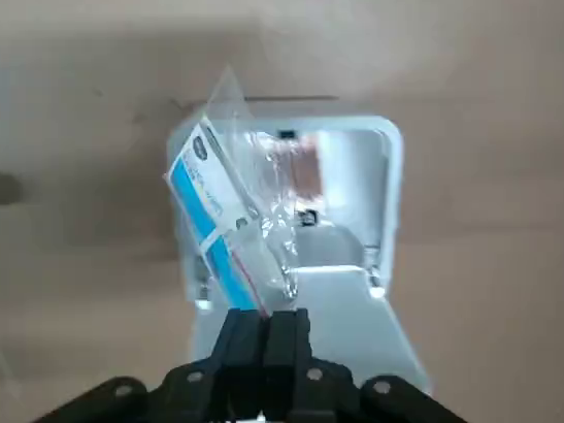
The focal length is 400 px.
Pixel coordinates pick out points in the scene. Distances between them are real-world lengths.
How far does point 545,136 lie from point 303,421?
0.415 meters

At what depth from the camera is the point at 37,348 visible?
1.421 ft

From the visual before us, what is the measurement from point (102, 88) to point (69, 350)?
286 millimetres

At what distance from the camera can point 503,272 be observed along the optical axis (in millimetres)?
447

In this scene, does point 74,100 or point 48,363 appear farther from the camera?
point 48,363

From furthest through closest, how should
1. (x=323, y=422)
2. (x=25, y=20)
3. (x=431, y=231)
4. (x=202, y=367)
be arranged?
(x=431, y=231)
(x=25, y=20)
(x=202, y=367)
(x=323, y=422)

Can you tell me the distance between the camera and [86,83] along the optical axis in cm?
33.3

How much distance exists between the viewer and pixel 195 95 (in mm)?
345

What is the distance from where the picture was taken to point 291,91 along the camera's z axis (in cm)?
35.0

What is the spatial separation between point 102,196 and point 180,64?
142mm

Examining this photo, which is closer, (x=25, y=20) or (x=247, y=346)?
(x=247, y=346)

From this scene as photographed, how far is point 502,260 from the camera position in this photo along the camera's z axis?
440 mm

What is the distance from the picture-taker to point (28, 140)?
348mm

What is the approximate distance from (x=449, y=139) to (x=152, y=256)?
31.3cm

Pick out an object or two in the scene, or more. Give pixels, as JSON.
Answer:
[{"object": "blue label", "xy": [229, 220]}]

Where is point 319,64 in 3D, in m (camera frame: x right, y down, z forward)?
(0.032, -0.127, 0.342)

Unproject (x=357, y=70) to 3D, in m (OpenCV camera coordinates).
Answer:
(0.066, -0.124, 0.347)

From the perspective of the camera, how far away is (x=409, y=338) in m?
0.473
